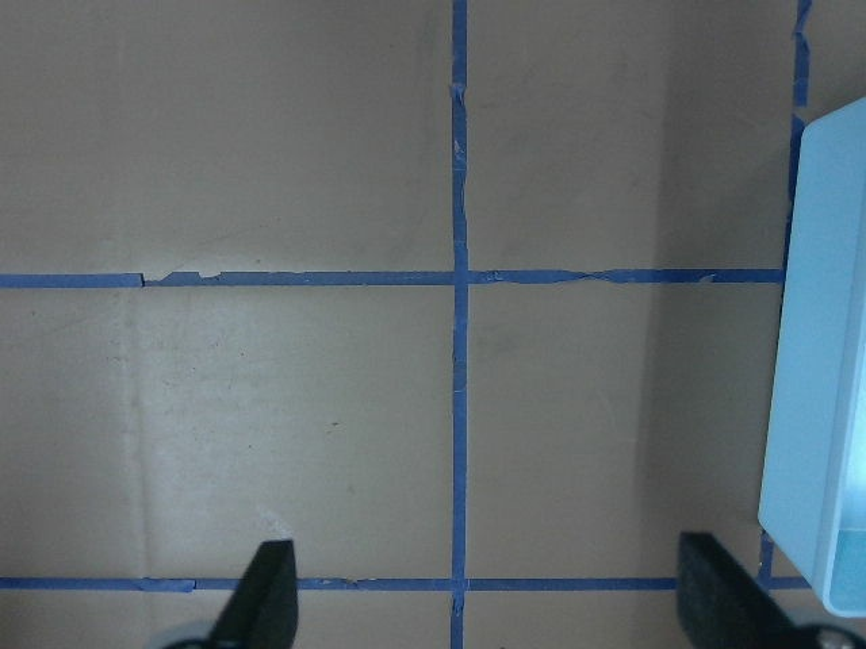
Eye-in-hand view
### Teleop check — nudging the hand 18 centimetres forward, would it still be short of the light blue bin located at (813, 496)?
Yep.

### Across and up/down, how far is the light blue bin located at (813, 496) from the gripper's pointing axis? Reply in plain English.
Shift 22.7 centimetres to the right and 7.7 centimetres down.

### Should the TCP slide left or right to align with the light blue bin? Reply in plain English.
Hmm, right.

